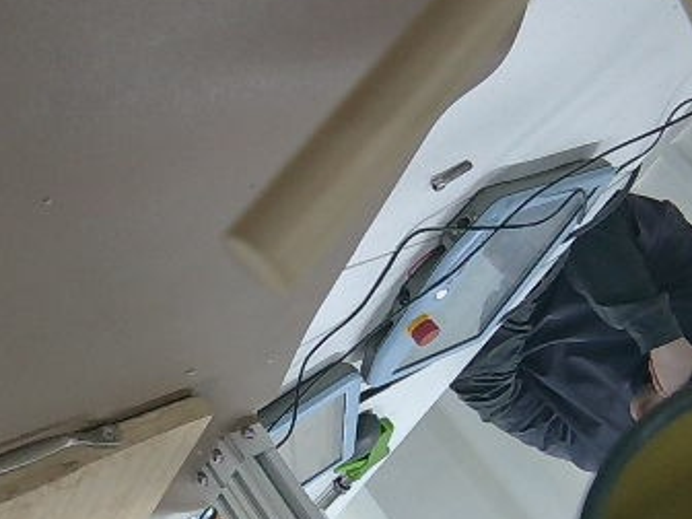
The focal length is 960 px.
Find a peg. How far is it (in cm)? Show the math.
Location: (429, 73)
Edge pixels: (412, 19), (479, 77)
Size in pixels = sqrt((479 - 412)**2 + (77 - 19)**2) = 89 px
Physical size ~ 1.1 cm
Depth = focal length * physical size / size in pixels = 960 * 1.1 / 89 = 11.9 cm
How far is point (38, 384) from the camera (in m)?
0.43
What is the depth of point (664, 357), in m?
1.39
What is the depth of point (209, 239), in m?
0.42
